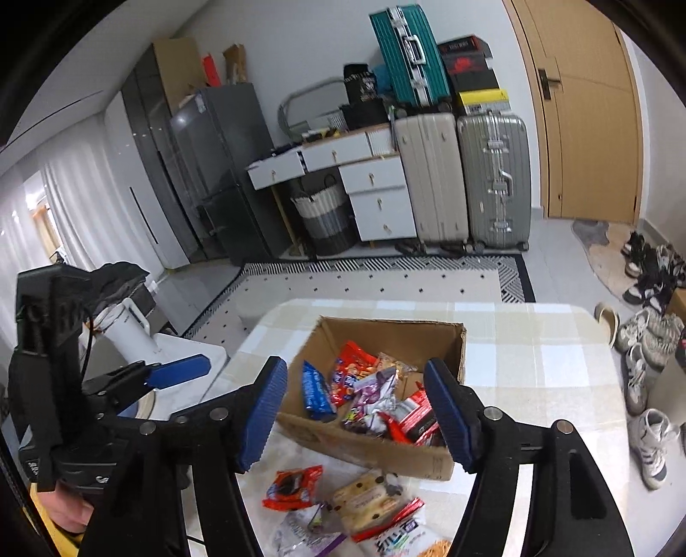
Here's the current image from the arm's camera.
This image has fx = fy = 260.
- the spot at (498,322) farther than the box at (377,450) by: 0.20 m.
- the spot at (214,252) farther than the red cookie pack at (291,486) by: 2.24 m.
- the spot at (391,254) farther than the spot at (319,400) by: 1.43 m.
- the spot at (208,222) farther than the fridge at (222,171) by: 0.48 m.
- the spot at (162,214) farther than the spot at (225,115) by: 0.92 m.
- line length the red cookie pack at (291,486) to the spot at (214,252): 2.74 m.
